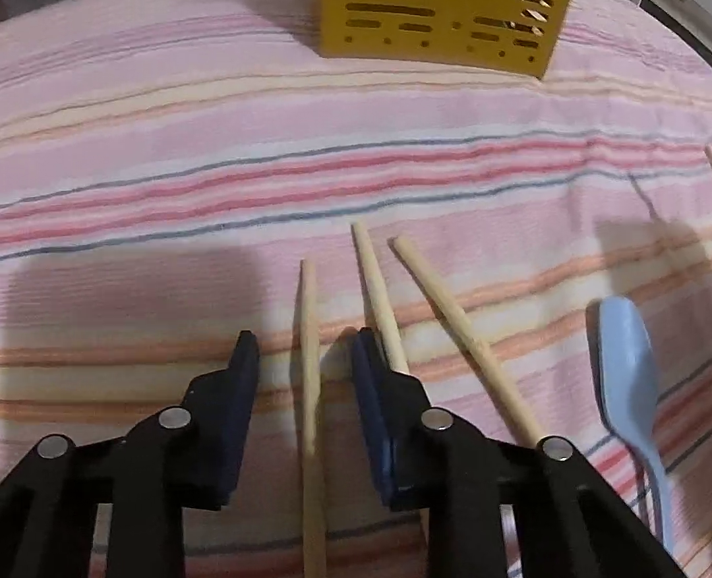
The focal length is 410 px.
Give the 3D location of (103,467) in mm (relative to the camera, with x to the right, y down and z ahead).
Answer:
(-48, 38, 64)

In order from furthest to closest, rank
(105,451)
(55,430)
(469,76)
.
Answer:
(469,76) → (55,430) → (105,451)

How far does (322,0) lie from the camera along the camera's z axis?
174 millimetres

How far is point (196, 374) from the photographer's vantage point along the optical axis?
0.115 m

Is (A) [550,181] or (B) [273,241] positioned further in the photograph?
(A) [550,181]

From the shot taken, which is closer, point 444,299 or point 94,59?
point 444,299

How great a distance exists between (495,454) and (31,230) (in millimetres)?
177

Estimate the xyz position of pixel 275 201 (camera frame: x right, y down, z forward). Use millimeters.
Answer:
(-29, -32, 146)

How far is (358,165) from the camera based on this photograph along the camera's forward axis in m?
0.159

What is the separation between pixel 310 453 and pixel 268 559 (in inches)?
1.35

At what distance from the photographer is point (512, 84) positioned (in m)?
0.207

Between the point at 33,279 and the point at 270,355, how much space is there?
0.314 feet

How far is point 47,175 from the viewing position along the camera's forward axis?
0.138m

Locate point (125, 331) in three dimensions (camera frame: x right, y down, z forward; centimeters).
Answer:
(-7.4, 1.5, 11.6)

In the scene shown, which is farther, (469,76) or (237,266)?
(469,76)

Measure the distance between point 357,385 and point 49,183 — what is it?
15.4 cm

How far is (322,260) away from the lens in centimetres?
13.7

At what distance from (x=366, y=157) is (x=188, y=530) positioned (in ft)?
0.490

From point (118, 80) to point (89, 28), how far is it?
98 mm

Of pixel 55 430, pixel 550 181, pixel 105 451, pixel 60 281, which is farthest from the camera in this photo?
pixel 550 181

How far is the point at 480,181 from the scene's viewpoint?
6.37 inches

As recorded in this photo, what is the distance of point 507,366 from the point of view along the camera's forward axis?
0.416 feet

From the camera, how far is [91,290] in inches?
4.71
